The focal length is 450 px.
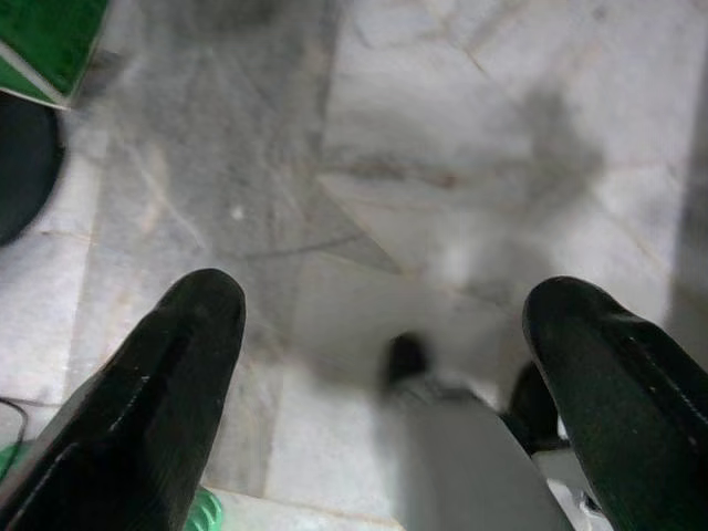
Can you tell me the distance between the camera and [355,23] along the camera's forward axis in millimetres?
690

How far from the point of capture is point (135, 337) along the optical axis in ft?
0.247

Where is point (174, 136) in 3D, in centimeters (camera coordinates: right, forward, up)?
(-27.8, 68.0, 19.4)

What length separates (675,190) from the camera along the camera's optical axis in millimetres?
678

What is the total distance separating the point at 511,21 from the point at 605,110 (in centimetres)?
19.9

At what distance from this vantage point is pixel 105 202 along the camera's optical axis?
67.5cm

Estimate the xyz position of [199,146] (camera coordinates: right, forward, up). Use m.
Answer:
(-0.239, 0.678, 0.179)

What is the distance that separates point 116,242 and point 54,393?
0.240 m

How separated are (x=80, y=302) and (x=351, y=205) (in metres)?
0.431

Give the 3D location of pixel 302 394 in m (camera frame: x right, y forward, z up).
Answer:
(-0.080, 0.653, -0.189)

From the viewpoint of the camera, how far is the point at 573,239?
671mm

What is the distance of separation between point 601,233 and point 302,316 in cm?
46.4

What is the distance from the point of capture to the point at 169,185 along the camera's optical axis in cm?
67.5

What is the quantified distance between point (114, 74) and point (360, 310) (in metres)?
0.523

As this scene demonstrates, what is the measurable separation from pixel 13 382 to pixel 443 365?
2.085 ft

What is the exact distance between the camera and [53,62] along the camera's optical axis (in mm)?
592

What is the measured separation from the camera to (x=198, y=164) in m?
0.677

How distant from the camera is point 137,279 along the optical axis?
0.669 m
